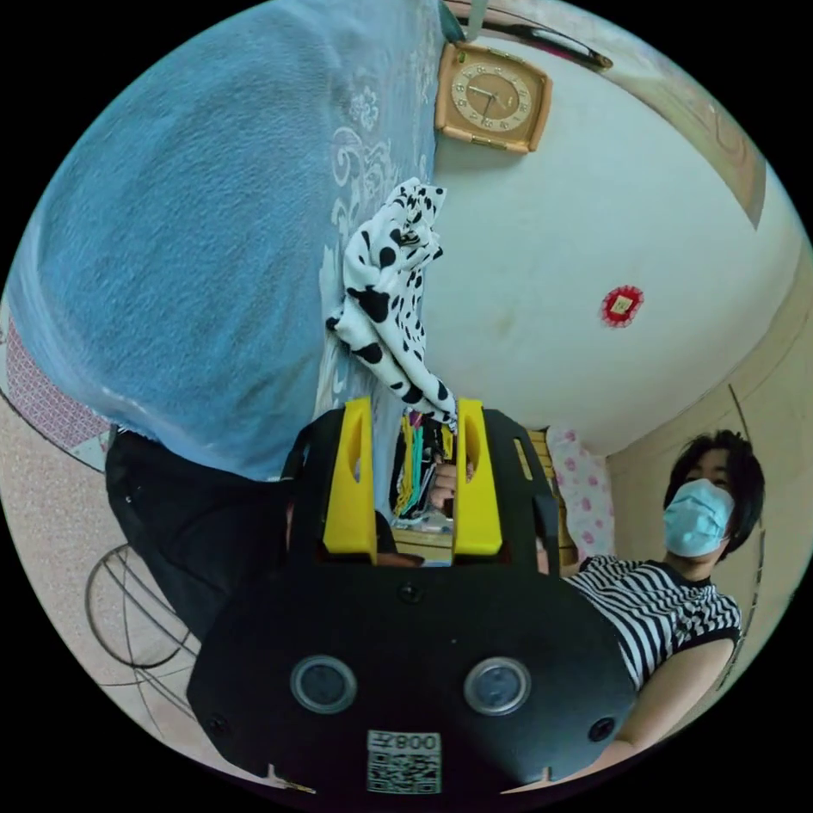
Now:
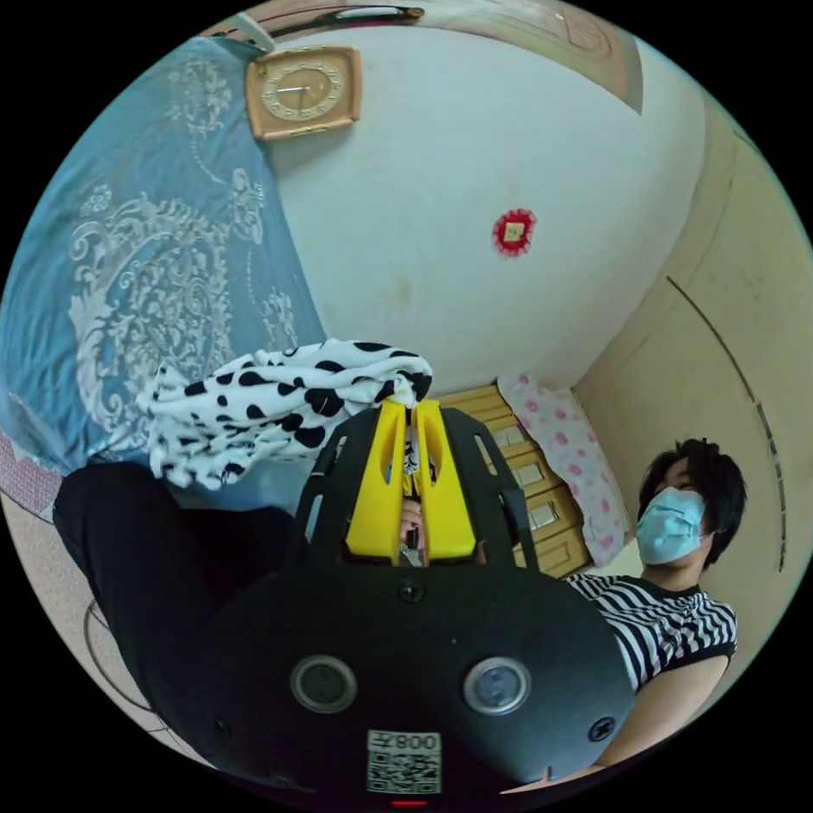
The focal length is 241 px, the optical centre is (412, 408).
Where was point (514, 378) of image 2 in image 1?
[563, 432]
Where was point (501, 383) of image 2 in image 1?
[550, 433]
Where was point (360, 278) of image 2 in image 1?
[473, 299]
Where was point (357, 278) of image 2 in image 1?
[470, 298]
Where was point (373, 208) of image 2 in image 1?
[512, 242]
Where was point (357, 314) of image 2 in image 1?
[455, 329]
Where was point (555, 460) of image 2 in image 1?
[573, 523]
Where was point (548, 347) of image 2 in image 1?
[605, 414]
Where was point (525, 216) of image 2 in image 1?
[636, 294]
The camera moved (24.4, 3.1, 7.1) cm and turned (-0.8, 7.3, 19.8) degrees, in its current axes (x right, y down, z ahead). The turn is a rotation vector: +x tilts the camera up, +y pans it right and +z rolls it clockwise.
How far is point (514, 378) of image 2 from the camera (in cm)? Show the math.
Match in image 1: (563, 432)
Lens distortion: too large to triangulate
Estimated depth ≈ 250.5 cm
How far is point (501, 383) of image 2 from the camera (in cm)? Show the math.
Match in image 1: (550, 433)
Lens distortion: too large to triangulate
Estimated depth ≈ 249.0 cm
